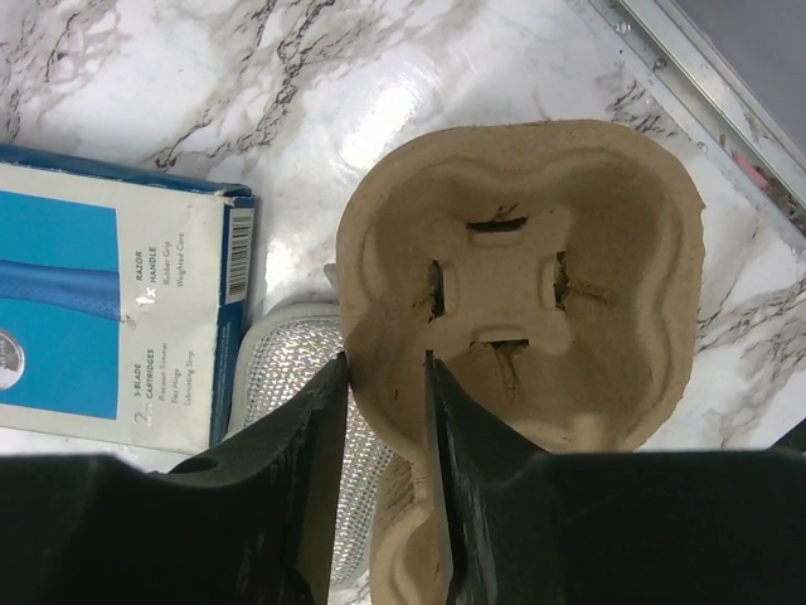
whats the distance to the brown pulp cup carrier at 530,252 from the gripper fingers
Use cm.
The brown pulp cup carrier at 530,252 is located 7.7 centimetres from the end effector's fingertips.
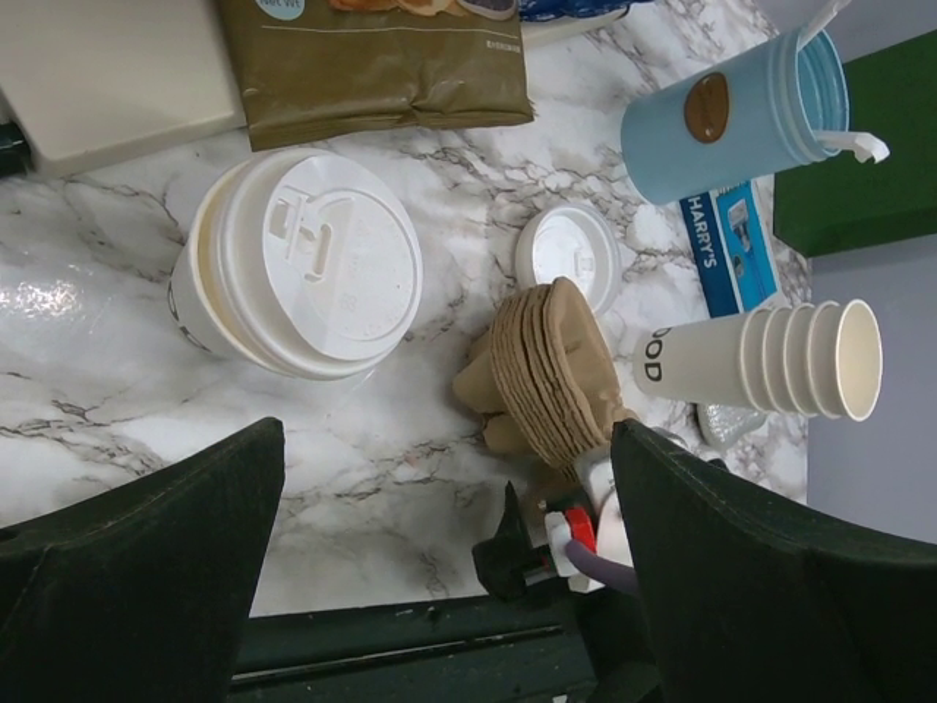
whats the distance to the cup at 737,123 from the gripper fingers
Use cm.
The cup at 737,123 is located 43.0 centimetres from the end effector's fingertips.
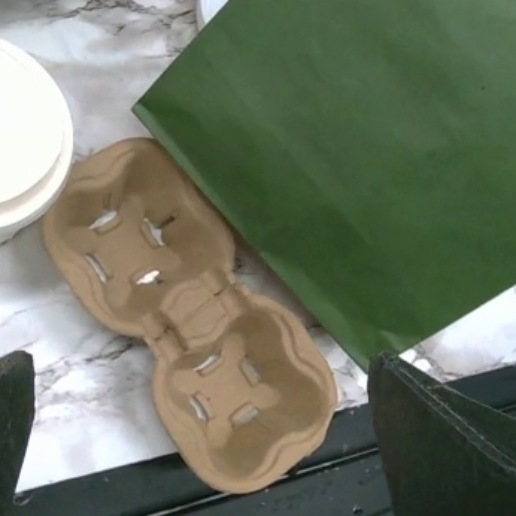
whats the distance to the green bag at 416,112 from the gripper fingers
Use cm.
The green bag at 416,112 is located 19.9 centimetres from the end effector's fingertips.
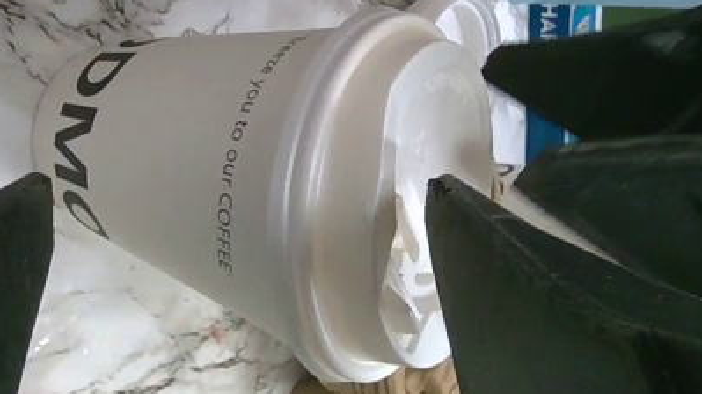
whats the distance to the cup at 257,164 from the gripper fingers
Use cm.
The cup at 257,164 is located 1.5 centimetres from the end effector's fingertips.
